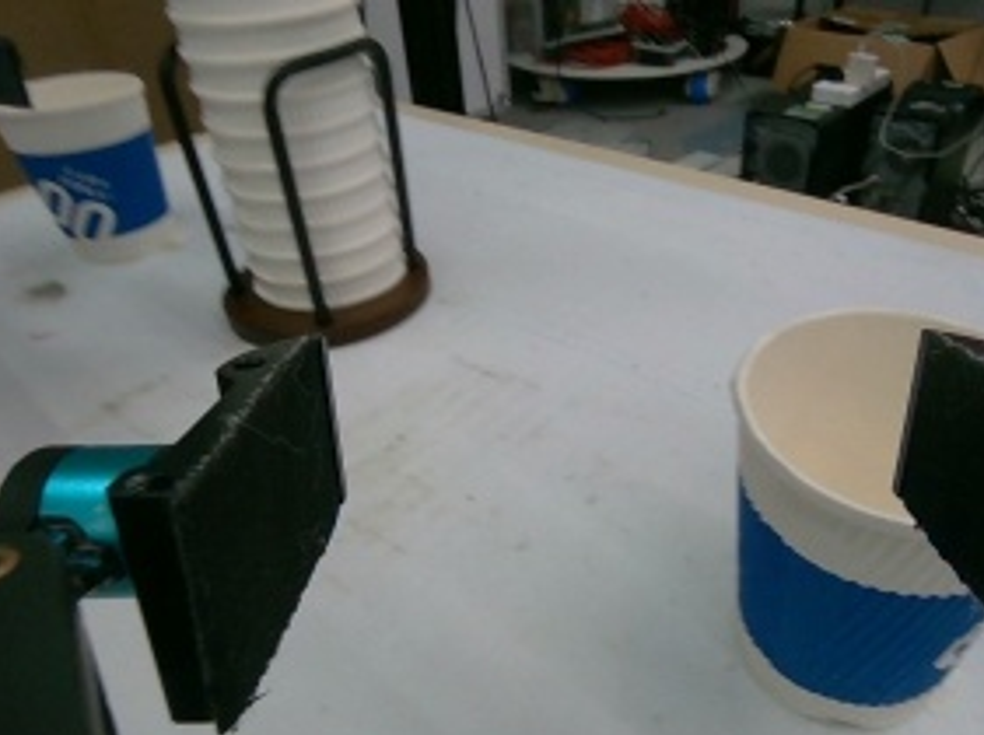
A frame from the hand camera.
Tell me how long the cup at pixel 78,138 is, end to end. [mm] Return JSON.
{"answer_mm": 107}
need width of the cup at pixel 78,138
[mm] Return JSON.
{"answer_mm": 66}
